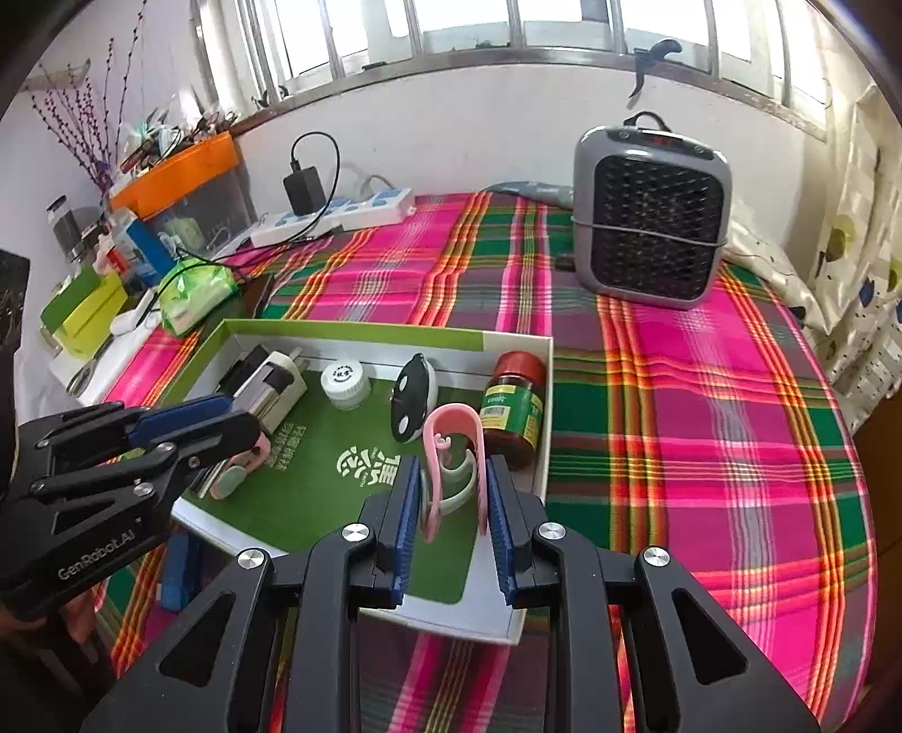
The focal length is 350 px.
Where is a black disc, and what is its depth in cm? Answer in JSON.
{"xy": [414, 402], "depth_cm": 16.9}
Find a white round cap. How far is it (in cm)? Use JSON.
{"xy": [344, 384], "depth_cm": 19.1}
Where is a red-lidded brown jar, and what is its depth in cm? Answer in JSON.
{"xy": [516, 408], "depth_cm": 15.4}
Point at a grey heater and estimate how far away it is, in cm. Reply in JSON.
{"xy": [648, 220], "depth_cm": 18.6}
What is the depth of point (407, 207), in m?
0.420
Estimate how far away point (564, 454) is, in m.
0.169
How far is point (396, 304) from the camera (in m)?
0.279
